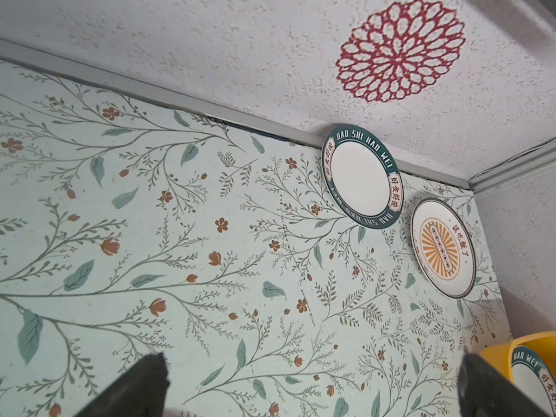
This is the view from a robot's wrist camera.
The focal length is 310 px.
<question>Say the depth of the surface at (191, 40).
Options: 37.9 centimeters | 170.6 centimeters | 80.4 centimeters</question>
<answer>37.9 centimeters</answer>
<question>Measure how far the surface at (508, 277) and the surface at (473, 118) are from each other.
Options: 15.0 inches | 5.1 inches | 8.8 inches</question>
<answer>15.0 inches</answer>
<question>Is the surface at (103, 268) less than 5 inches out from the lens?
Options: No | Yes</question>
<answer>No</answer>
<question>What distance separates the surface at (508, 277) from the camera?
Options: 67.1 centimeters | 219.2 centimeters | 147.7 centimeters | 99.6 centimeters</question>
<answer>67.1 centimeters</answer>
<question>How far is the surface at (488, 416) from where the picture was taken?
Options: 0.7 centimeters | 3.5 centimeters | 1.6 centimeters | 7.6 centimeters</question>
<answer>7.6 centimeters</answer>
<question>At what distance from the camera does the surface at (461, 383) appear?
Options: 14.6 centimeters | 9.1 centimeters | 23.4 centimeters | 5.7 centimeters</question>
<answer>9.1 centimeters</answer>
